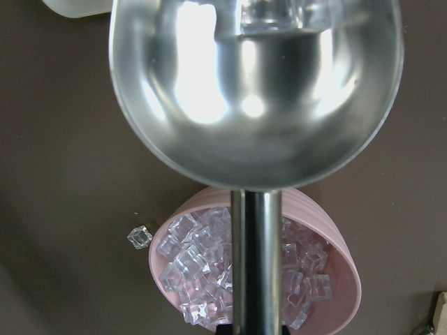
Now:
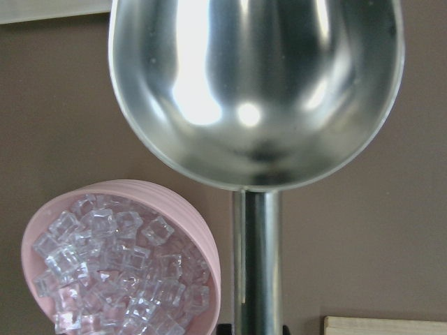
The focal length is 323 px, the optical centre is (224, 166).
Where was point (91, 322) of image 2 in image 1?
[215, 309]
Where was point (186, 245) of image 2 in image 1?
[302, 235]
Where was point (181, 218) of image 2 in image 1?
[319, 223]
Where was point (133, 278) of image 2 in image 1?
hidden
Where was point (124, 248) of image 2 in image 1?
hidden
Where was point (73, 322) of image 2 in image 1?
[199, 311]
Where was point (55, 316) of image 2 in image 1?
[182, 306]
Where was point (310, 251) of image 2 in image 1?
[433, 233]
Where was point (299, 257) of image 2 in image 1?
[419, 239]
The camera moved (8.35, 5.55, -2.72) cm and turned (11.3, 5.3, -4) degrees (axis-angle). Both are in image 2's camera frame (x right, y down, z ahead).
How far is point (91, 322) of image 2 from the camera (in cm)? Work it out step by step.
In image 1: (215, 309)
Lens distortion: small
Without the rotation = (215, 309) rotated by (-11.3, -5.3, 4) degrees = (168, 393)
Parallax in x = 168 − 91 = 77 px
Pixels from centre = 168 − 224 = -56 px
Depth = (focal length × move right − pixels from centre × move ahead) ÷ parallax = (323 × 8.35 − (-56) × (-2.72)) ÷ 77 = (2697.05 − 152.32) ÷ 77 = 2544.73 ÷ 77 = 33.0 cm
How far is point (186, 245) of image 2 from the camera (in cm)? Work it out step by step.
In image 1: (302, 235)
Lens distortion: small
Without the rotation = (302, 235) rotated by (-11.3, -5.3, 4) degrees = (267, 308)
Parallax in x = 267 − 186 = 81 px
Pixels from centre = 267 − 224 = 43 px
Depth = (focal length × move right − pixels from centre × move ahead) ÷ parallax = (323 × 8.35 − 43 × (-2.72)) ÷ 81 = (2697.05 − (-116.96)) ÷ 81 = 2814.01 ÷ 81 = 34.7 cm
